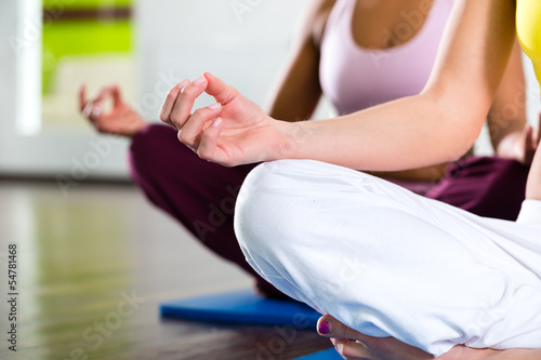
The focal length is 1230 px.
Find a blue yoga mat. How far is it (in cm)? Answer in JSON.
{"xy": [242, 309], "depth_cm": 245.0}
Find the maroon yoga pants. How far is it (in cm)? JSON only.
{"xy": [221, 189], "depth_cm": 247.4}
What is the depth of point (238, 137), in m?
1.728
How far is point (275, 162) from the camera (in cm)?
173.9
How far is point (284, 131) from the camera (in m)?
1.750
